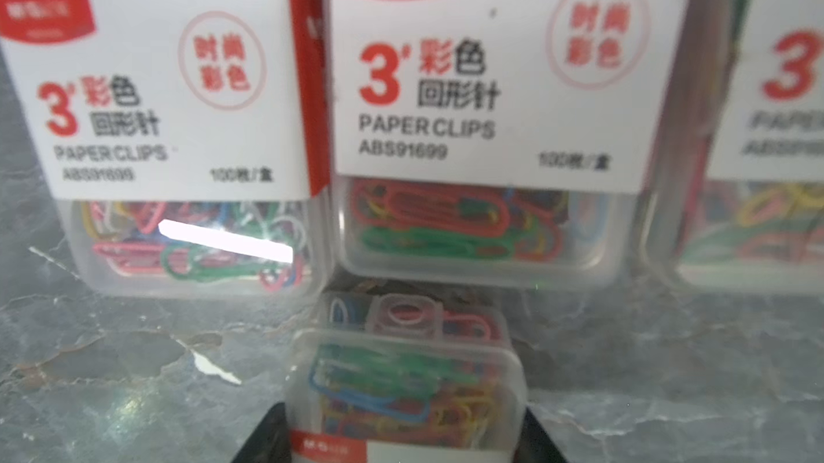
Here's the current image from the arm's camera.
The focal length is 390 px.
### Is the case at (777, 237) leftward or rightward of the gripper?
right

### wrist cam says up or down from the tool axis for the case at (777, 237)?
up

